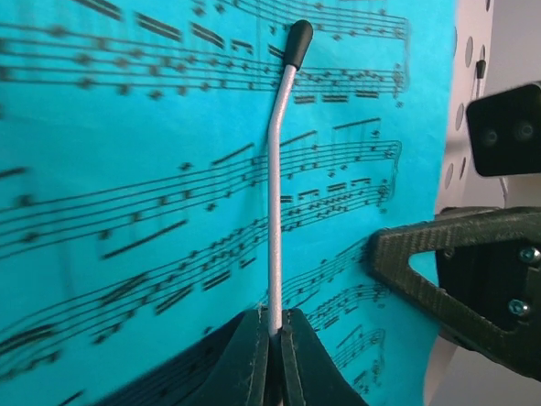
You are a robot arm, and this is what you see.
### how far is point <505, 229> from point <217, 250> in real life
They're about 11.3 cm apart.

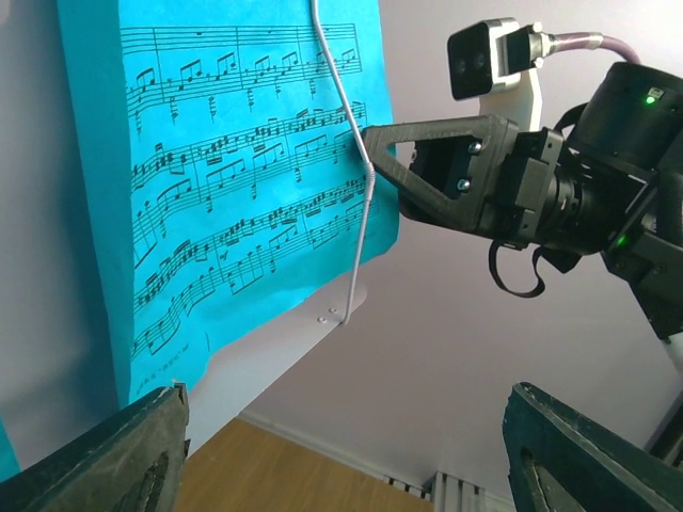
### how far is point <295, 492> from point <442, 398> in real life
They're about 28.8 cm apart.

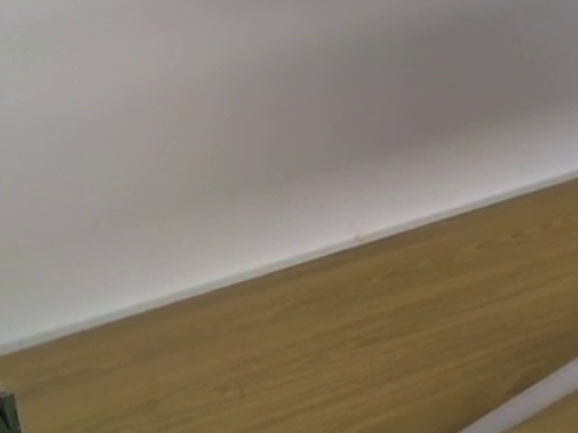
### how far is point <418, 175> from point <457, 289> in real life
They're about 14.1 cm apart.

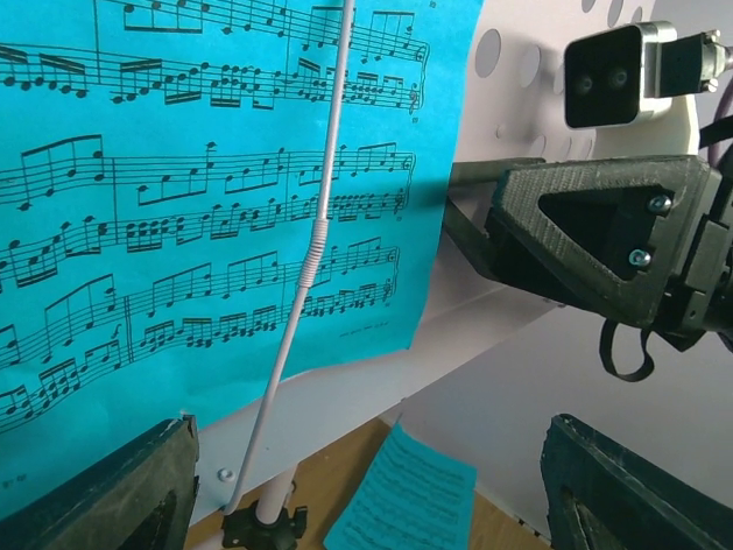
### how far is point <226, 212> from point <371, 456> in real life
They're about 74.2 cm apart.

